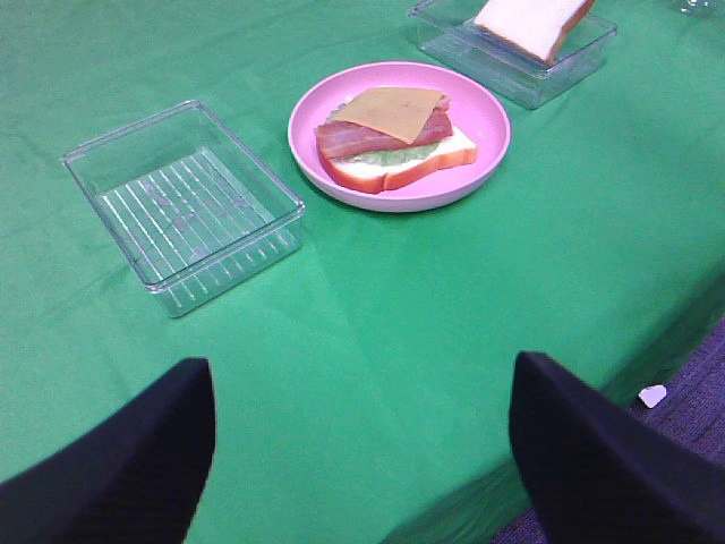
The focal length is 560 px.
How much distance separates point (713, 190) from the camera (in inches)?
20.11

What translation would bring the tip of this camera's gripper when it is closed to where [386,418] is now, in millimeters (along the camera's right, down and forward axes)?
(18, 83, 254)

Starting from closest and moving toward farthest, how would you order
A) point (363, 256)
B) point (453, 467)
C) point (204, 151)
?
point (453, 467) < point (363, 256) < point (204, 151)

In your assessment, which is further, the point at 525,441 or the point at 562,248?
the point at 562,248

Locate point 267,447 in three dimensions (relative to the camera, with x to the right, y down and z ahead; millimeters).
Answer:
(-60, 130, 364)

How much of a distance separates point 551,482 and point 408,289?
343 millimetres

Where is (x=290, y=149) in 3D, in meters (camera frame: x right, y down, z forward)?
(-0.070, -0.099, 0.562)

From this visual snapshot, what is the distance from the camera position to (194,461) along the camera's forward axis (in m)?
0.106

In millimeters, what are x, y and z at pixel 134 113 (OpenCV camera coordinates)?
(-244, -143, 607)

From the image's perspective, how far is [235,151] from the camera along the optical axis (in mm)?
510

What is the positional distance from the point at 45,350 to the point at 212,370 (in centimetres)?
12.7

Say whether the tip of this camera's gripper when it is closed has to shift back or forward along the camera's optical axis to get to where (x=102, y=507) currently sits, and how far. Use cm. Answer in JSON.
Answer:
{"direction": "back", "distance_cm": 5.0}

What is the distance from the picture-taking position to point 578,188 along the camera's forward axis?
0.515 m

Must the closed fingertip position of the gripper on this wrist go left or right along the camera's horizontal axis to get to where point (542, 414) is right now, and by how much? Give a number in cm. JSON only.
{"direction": "right", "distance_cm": 3.3}

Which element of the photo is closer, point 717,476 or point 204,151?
point 717,476

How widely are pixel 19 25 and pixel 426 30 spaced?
0.533m

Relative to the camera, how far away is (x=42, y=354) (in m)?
0.414

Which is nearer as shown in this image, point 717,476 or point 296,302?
point 717,476

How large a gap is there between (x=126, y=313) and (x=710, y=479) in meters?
0.429

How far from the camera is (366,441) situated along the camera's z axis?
0.365 metres

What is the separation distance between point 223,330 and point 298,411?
0.090 m

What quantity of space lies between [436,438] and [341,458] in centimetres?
6.3

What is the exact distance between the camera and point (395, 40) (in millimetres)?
694

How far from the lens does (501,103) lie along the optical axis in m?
0.552

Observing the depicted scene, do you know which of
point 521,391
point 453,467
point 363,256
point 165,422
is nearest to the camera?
point 165,422

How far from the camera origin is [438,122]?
0.529 m

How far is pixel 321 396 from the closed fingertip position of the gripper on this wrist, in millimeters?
276
